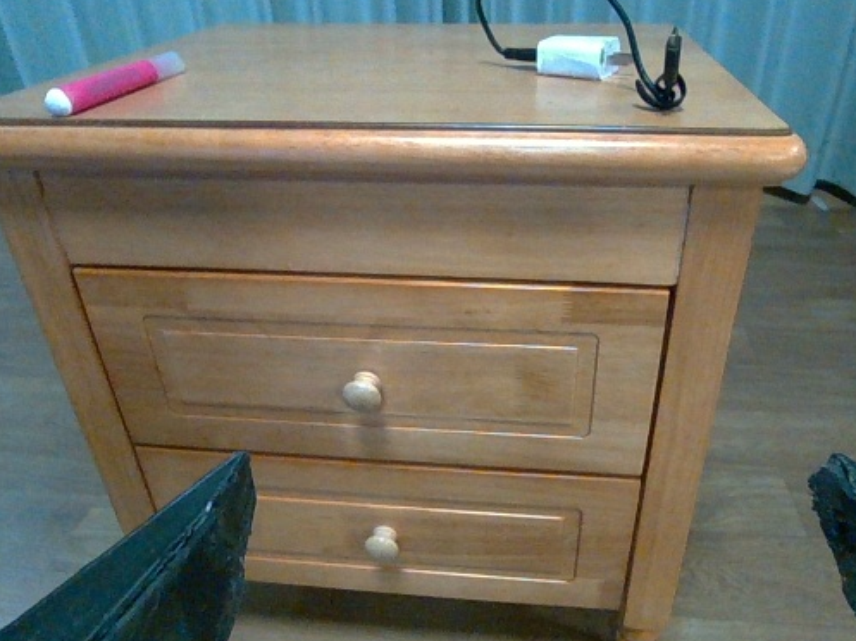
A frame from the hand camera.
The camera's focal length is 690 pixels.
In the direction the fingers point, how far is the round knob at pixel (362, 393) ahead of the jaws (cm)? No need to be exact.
around 27 cm
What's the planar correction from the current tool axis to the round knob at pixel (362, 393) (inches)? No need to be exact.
left 3 in, down 7 in
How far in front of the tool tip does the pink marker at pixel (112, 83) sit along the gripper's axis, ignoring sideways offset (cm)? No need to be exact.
around 35 cm
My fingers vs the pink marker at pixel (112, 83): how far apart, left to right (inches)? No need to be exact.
left 9 in
